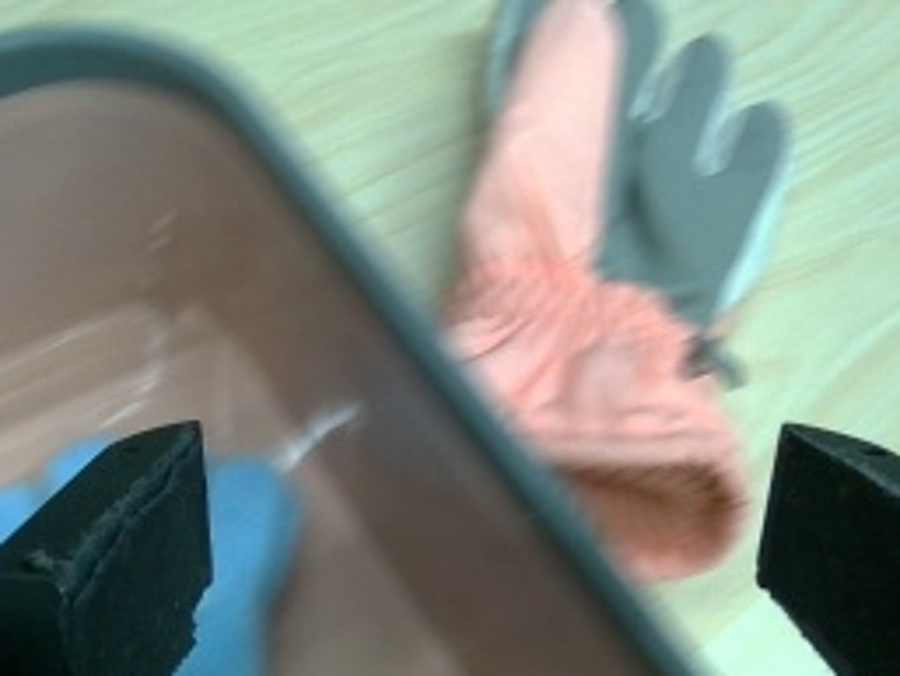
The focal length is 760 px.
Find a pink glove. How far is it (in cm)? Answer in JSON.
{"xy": [572, 341], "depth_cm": 19.2}
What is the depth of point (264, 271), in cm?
18.2
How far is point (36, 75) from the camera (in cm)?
15.0
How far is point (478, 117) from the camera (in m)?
0.285
